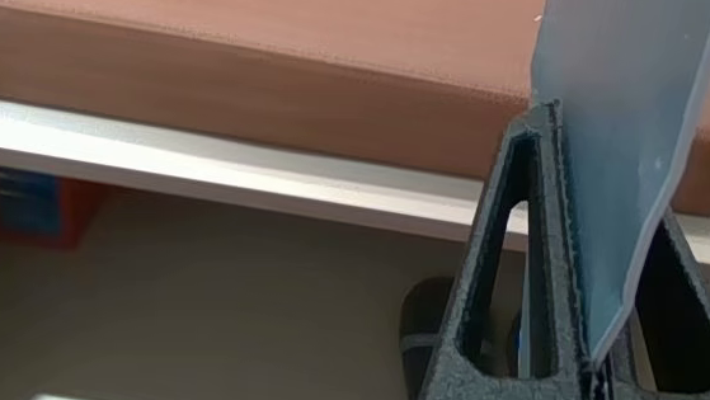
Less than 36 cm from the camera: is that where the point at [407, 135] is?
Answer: No
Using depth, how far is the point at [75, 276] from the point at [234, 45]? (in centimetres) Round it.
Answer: 50 cm
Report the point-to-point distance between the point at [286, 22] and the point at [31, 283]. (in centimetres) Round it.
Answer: 53 cm
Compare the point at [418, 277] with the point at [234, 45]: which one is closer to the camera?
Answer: The point at [234, 45]
